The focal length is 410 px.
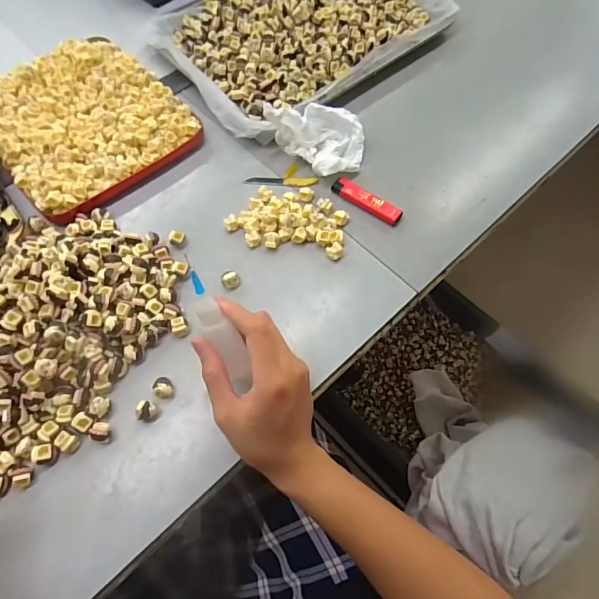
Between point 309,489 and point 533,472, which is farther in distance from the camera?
point 533,472

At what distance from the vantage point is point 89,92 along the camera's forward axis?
19.75 inches

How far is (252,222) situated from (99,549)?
11.96 inches

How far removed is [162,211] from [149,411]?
21.6 centimetres

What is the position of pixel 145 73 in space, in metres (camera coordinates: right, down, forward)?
(-0.187, -0.273, 0.499)

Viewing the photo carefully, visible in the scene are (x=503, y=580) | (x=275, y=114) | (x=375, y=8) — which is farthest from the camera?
(x=503, y=580)

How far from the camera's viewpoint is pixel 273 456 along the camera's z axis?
300 millimetres

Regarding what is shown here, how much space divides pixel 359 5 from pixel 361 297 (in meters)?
0.430

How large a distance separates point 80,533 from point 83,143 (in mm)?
394

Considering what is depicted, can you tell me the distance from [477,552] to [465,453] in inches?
6.22

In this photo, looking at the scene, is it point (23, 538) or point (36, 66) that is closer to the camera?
point (23, 538)

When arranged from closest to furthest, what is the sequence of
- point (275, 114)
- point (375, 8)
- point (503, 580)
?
point (275, 114) → point (375, 8) → point (503, 580)

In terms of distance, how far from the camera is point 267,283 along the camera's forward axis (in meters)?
0.404

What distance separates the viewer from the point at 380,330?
38.3 centimetres

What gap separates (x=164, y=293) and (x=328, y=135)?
0.845 ft

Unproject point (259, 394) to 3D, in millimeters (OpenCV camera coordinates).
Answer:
(-28, 66, 285)

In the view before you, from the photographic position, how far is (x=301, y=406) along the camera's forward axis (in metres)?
0.309

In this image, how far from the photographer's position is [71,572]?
0.297 metres

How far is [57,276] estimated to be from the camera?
1.137 ft

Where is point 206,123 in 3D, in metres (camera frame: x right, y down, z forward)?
(-0.112, -0.212, 0.496)

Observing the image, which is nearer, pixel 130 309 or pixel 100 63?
pixel 130 309

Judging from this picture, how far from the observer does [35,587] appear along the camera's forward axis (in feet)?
0.959

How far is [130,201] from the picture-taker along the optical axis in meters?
0.441
